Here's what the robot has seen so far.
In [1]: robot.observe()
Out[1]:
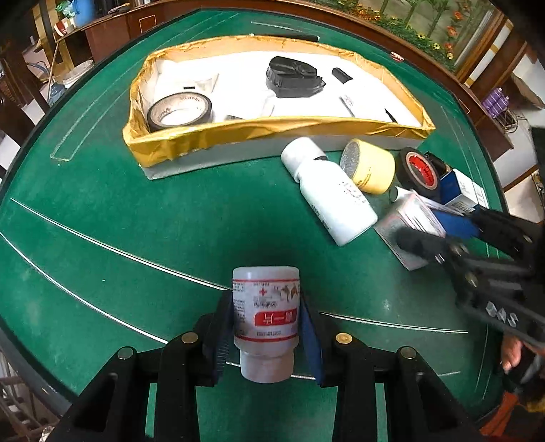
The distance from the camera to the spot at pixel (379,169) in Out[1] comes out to 5.7 in.
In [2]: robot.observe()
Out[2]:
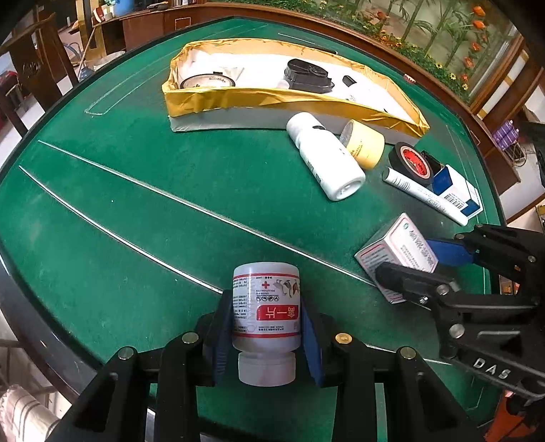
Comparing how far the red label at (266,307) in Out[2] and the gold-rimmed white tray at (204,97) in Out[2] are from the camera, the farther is the gold-rimmed white tray.
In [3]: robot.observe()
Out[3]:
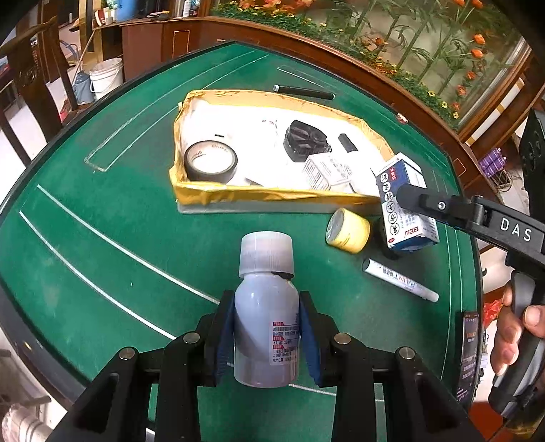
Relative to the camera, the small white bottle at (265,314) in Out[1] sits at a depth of 3.5 in.
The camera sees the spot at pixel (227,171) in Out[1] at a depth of 6.4 in.
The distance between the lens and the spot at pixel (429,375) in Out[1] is 1.8 in.
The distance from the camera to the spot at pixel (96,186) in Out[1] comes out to 5.5 in.
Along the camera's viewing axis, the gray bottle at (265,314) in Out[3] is 3.6 in out.
